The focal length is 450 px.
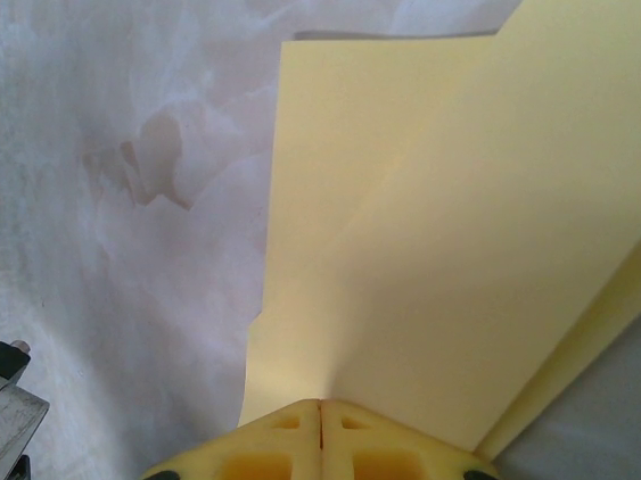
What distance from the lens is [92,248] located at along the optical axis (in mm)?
180

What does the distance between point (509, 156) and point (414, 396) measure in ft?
0.142

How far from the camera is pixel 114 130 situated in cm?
15.3

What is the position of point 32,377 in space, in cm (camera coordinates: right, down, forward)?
(-18.4, 8.8, 28.0)

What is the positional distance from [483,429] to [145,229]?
11.6cm

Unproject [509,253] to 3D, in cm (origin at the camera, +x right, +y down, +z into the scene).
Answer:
(2.8, 0.2, 6.5)

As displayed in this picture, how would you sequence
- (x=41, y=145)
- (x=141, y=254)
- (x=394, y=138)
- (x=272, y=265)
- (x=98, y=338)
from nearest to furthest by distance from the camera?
(x=394, y=138), (x=272, y=265), (x=141, y=254), (x=98, y=338), (x=41, y=145)

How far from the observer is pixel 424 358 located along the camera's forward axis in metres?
0.077

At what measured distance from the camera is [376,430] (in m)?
0.075

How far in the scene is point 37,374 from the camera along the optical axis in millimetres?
270

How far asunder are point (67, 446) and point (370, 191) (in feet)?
0.825

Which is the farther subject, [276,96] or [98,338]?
[98,338]

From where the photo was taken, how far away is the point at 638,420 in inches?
2.18

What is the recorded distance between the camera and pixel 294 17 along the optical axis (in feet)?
0.293

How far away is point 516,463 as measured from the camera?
6.7 cm

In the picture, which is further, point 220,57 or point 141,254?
point 141,254

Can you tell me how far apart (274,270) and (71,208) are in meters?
0.134

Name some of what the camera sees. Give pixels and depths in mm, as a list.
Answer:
- brownish stain [141,165]: 141 mm
- paper [432,239]: 73 mm
